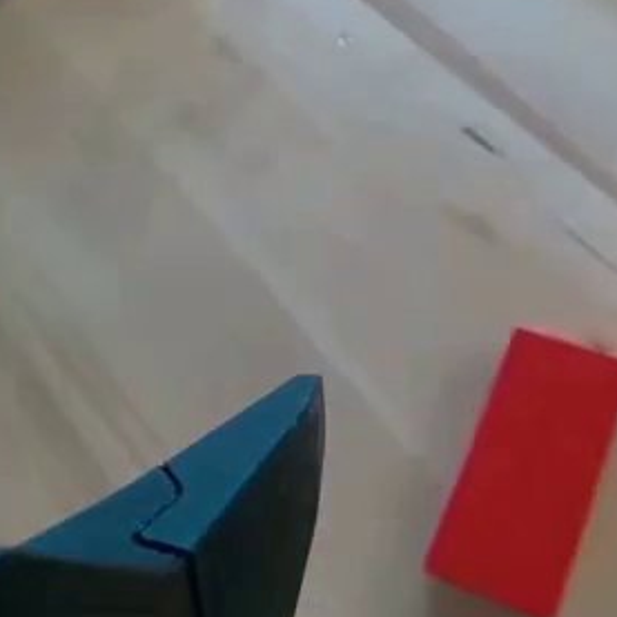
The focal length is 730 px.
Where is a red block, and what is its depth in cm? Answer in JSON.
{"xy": [535, 466], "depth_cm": 16.5}
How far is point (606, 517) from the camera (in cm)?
17.1
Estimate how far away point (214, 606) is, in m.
0.063
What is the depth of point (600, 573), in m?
0.166
